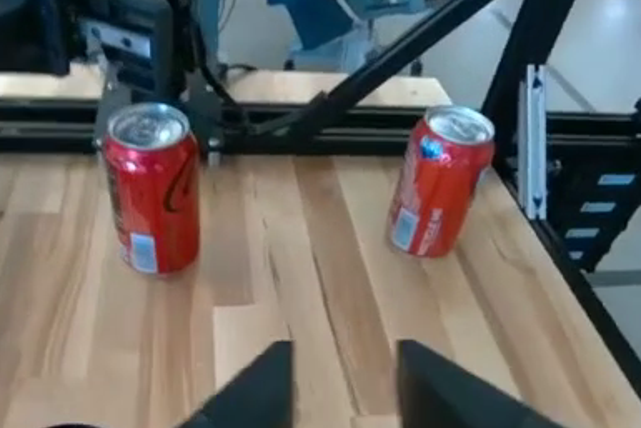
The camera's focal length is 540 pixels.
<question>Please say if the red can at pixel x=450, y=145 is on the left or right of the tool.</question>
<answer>right</answer>
